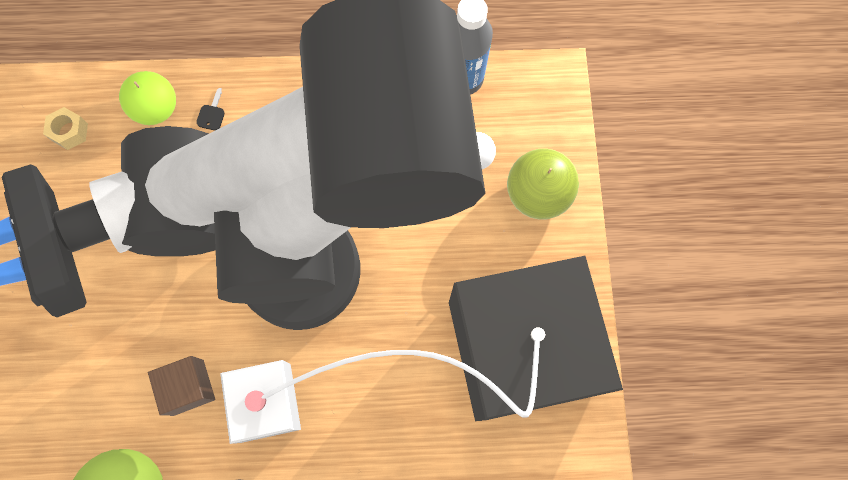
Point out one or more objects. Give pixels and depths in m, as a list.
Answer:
- block (181, 386): 0.681 m
- nut (59, 121): 0.790 m

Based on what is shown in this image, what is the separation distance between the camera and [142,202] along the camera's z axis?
0.666 metres

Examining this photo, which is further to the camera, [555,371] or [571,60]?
[571,60]

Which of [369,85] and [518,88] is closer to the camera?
[369,85]

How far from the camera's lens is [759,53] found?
1.581 metres

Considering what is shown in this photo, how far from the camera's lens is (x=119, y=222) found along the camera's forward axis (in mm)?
668

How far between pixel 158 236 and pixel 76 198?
0.174 metres

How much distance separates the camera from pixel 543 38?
62.37 inches

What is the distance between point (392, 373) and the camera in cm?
73.1

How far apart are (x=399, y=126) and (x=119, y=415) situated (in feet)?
1.732

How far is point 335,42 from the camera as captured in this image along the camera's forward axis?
378mm

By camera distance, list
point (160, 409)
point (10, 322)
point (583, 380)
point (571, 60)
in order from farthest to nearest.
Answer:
point (571, 60) → point (10, 322) → point (160, 409) → point (583, 380)

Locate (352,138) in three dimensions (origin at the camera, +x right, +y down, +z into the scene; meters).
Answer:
(-0.038, -0.053, 0.362)

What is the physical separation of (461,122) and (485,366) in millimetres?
303

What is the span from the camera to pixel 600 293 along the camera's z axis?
0.757 metres

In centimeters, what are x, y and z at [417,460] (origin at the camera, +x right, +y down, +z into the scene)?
(-0.7, 22.7, 70.9)

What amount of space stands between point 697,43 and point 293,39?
928 millimetres

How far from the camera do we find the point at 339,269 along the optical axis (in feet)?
2.376
